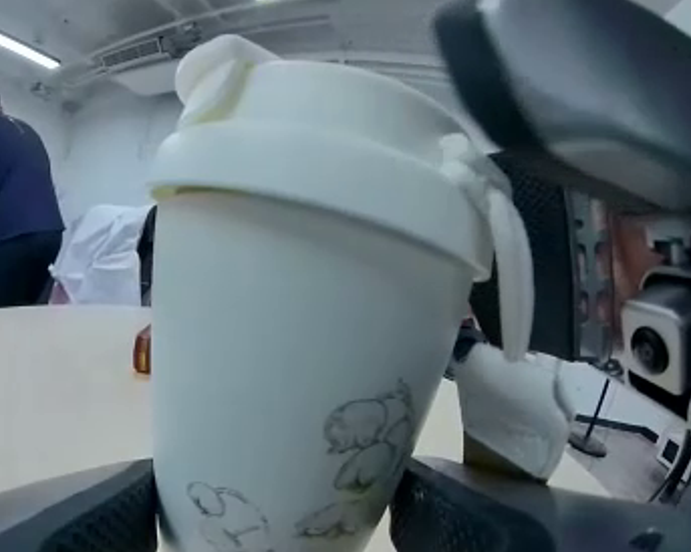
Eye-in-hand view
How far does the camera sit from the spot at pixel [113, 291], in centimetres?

roughly 71.9 centimetres

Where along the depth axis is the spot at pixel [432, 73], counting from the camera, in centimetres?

roughly 256.1 centimetres

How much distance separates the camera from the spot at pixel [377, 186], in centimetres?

roughly 4.1 centimetres

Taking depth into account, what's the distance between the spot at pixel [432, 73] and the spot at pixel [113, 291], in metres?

roughly 2.991 metres

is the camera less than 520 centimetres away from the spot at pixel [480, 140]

yes

